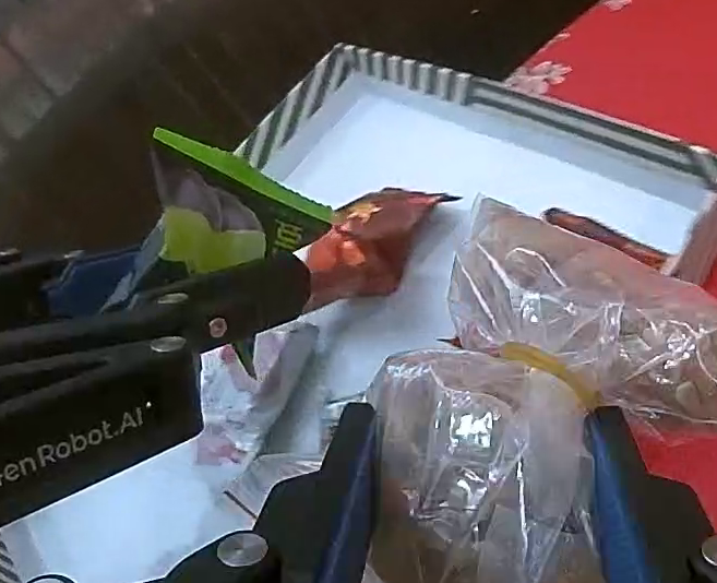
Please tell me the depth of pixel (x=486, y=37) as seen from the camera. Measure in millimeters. Approx. 542 mm.
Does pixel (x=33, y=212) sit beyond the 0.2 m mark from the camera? Yes.
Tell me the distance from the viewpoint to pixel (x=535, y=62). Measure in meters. Approx. 0.31 m.
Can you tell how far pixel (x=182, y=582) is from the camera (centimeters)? Approx. 7 cm.
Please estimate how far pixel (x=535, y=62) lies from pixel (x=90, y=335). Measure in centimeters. Approx. 26 cm.
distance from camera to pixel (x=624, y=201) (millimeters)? Approx. 245 mm.
